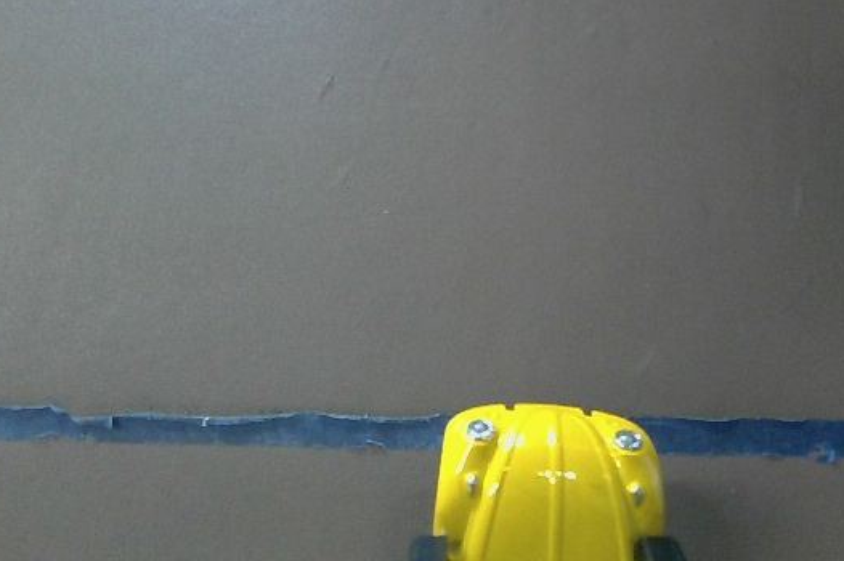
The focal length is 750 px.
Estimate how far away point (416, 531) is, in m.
0.200
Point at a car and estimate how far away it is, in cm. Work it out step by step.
Position in the image: (544, 481)
Endpoints: (438, 482), (661, 482)
Size in the image = 661 - 438 = 223 px
Physical size ≈ 4.7 cm
Distance = focal length * physical size / size in the image = 750 * 4.7 / 223 = 15.8 cm
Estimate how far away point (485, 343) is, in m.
0.218
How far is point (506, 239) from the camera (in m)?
0.229
